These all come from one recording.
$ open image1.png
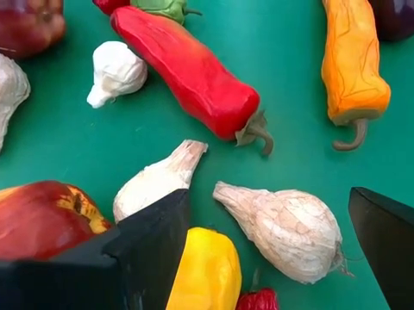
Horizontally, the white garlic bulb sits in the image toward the right.
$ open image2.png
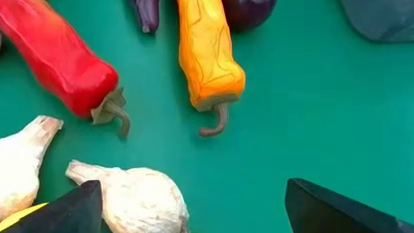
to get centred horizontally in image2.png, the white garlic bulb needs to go right.
